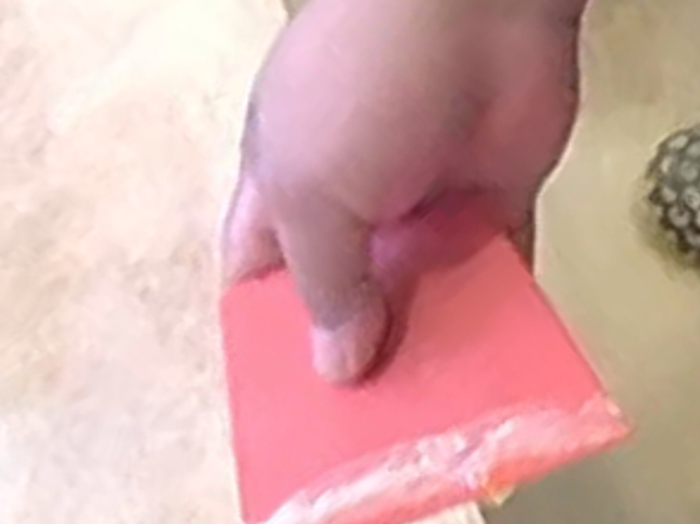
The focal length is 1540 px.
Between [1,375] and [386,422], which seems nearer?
[386,422]

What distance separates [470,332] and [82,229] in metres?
0.287

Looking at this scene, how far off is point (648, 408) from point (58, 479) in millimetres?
424

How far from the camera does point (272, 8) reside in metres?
0.728

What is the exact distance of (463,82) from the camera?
0.405m

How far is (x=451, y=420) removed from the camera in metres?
0.438

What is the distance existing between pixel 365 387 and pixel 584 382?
63 millimetres

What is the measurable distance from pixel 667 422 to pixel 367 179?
0.565 metres

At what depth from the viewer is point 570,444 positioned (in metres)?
0.428

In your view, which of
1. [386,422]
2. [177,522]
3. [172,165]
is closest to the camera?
[386,422]

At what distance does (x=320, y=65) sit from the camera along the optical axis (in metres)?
0.414

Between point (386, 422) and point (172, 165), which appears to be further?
point (172, 165)

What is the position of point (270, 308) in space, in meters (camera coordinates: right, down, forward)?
(-0.023, 0.014, 0.459)

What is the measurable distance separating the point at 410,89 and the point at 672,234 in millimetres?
599

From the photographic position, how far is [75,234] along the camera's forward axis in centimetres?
68.4

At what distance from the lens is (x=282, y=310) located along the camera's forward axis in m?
0.457

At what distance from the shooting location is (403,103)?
0.405 metres

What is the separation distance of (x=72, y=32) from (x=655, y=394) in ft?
1.398

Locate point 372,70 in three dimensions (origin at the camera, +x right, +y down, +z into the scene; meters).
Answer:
(0.006, -0.049, 0.406)

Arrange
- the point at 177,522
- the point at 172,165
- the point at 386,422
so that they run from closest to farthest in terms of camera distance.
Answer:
the point at 386,422
the point at 177,522
the point at 172,165

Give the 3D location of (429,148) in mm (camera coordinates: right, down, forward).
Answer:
(21, -30, 412)

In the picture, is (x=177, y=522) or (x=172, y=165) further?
(x=172, y=165)

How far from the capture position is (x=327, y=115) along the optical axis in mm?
411
